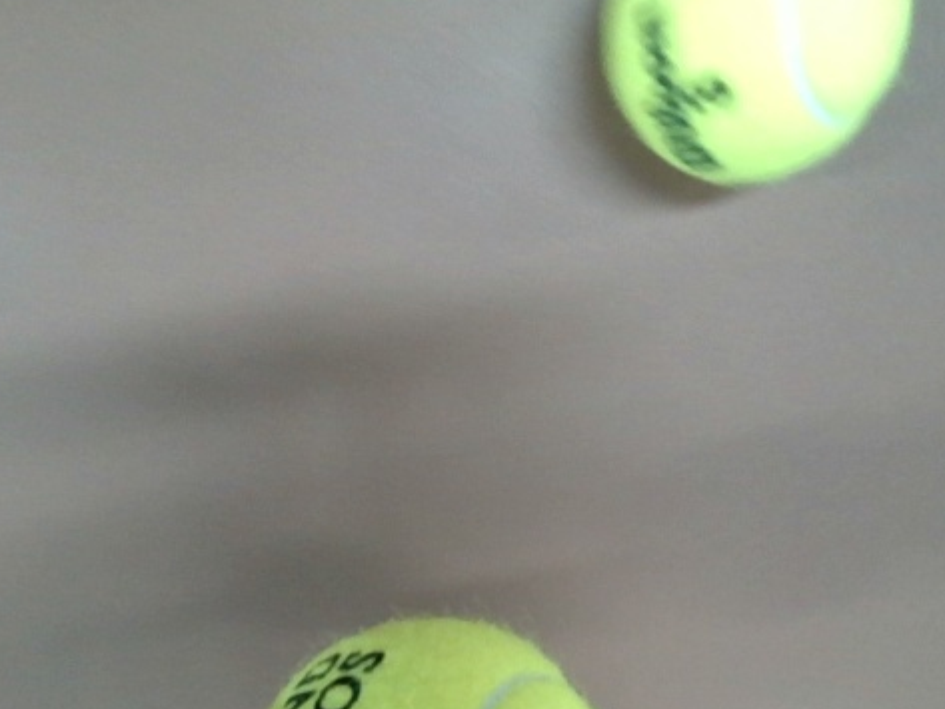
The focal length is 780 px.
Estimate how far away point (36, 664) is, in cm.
27.4
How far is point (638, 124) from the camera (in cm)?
18.3
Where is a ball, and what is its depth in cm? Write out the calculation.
Position in the image: (744, 80)
Endpoints: (610, 83), (892, 83)
Size in the image = 892 - 610 = 282 px
Real size ≈ 6.2 cm
Depth = focal length * real size / size in the image = 780 * 6.2 / 282 = 17.1 cm
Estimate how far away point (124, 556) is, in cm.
26.1
